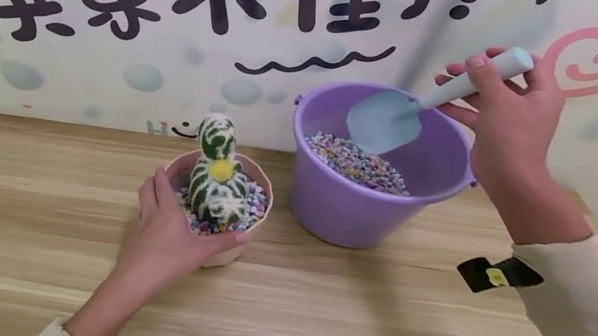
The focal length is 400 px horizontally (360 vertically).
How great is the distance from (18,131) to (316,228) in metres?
0.52

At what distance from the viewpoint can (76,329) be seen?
0.31 m

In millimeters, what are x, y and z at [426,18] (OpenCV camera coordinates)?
(144, -190, 469)

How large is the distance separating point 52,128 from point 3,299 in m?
0.31

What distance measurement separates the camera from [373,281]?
1.847 ft

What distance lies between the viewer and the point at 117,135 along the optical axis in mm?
630

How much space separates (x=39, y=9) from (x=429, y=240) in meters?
0.62

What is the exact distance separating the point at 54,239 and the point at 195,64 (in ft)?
1.06

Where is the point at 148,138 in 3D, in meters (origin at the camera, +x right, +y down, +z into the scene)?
(-0.253, -0.054, 0.637)

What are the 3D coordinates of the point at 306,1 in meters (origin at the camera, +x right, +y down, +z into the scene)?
(0.010, -0.205, 0.431)

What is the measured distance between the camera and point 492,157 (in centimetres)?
36.1

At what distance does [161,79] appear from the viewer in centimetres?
53.3

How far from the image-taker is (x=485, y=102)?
36.5 cm

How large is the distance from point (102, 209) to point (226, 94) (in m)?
0.26

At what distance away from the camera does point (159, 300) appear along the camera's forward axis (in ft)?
1.56

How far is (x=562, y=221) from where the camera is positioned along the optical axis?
339 millimetres

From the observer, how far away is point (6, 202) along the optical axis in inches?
19.97
